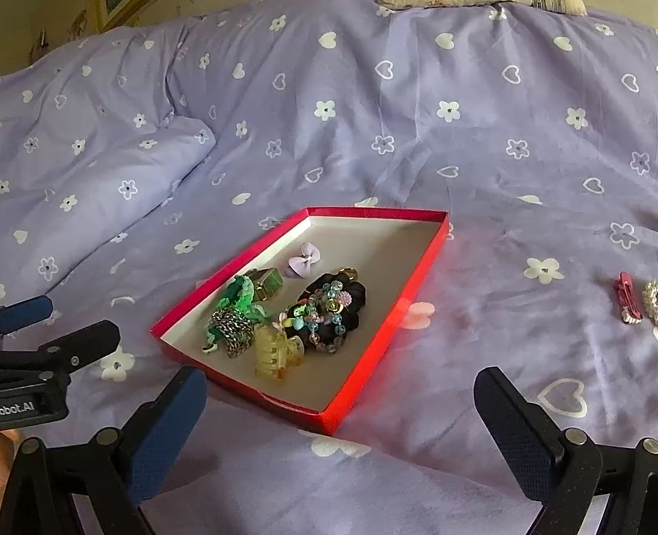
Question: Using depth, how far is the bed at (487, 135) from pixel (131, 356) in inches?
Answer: It's about 24.0 inches.

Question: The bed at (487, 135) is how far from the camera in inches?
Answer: 19.0 inches, roughly.

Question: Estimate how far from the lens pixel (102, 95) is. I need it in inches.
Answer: That's 25.5 inches.

